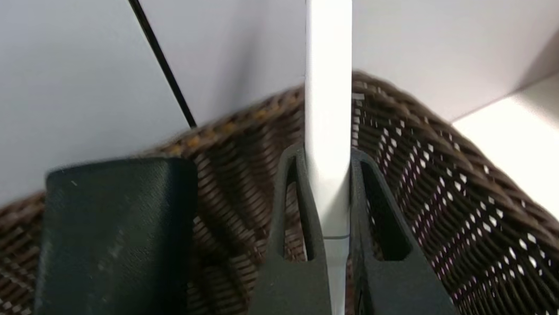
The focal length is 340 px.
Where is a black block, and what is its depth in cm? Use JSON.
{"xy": [114, 250], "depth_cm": 14.4}
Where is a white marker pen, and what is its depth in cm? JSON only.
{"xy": [328, 107], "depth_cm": 14.5}
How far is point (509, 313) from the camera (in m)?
0.159
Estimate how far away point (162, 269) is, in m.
0.145
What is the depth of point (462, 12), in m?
0.234
